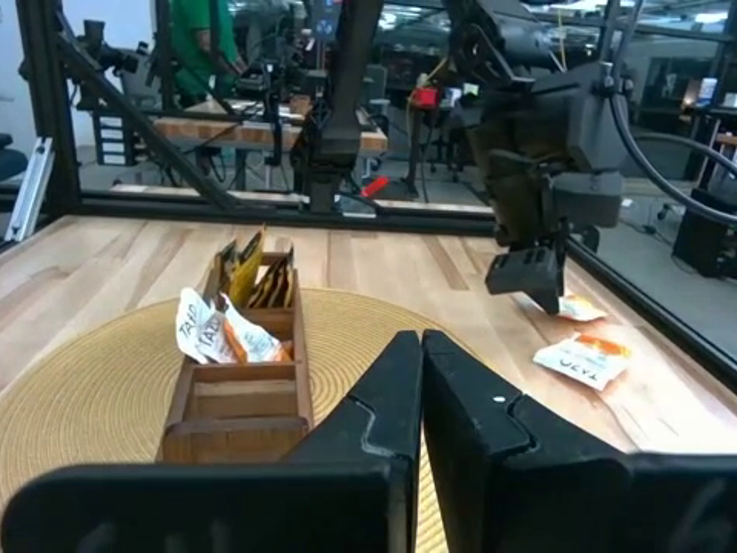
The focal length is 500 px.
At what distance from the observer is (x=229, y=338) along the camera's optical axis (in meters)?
0.334

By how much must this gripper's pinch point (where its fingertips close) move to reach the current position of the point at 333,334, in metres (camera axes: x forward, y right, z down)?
(0.351, -0.045, 0.034)

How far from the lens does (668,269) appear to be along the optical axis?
3259mm

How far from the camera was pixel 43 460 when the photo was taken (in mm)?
294

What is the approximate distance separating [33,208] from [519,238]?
604 millimetres

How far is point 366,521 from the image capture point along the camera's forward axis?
0.111 feet

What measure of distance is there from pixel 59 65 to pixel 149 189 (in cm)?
20.7

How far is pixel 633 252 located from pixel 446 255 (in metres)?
3.400

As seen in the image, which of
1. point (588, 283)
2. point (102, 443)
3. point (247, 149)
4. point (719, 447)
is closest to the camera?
point (102, 443)

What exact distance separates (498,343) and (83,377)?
1.138 feet

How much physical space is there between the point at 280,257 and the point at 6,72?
376.6 cm

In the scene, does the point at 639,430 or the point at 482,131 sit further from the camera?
the point at 482,131

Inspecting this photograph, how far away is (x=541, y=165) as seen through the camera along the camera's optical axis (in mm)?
408

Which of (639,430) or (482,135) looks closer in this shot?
(639,430)

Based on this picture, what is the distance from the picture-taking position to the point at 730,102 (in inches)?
136.40

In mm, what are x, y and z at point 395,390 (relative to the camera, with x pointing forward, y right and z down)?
(76, 4, 17)

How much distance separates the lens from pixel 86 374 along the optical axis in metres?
0.377

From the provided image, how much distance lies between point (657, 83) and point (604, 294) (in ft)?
14.392

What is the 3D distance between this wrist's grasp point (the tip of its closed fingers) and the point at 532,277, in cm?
31.8

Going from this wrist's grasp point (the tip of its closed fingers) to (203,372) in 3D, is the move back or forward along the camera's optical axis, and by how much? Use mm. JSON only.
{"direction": "forward", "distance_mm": 200}

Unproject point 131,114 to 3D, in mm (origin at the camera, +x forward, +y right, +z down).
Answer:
(704, -331, -226)

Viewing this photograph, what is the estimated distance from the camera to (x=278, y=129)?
5.105ft

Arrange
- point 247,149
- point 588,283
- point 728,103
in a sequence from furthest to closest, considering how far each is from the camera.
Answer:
1. point 728,103
2. point 247,149
3. point 588,283

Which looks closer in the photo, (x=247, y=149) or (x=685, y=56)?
(x=247, y=149)

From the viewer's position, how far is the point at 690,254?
3246 mm

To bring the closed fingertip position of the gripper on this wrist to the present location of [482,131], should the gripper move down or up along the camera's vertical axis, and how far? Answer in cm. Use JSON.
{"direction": "up", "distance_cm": 14.0}

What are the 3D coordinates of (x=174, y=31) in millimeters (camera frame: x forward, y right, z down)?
(2230, -862, -1089)
